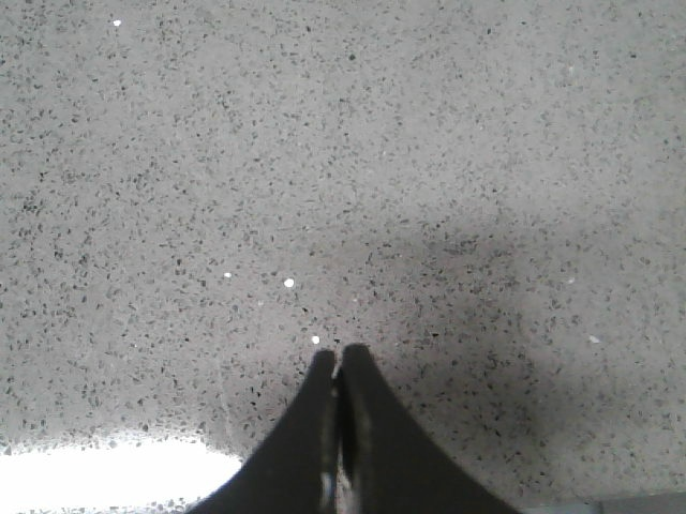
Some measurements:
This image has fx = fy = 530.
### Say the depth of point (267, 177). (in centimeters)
approximately 25.2 centimeters

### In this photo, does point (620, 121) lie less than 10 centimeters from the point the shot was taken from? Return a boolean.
false

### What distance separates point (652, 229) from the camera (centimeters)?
approximately 25.7 centimeters

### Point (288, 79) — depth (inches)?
approximately 10.4 inches

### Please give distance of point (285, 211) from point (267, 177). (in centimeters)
approximately 1.9 centimeters

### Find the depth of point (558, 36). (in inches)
approximately 11.0 inches

